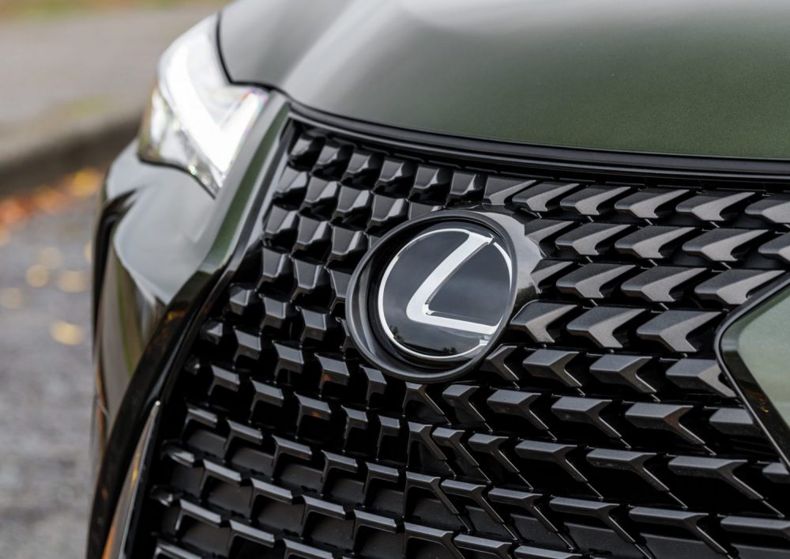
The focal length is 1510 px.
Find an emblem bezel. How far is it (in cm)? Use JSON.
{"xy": [384, 256], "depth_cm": 144.6}
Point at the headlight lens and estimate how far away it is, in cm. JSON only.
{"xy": [197, 110], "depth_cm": 183.6}
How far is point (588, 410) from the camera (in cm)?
130.2
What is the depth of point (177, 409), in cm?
158.1
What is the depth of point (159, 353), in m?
1.611
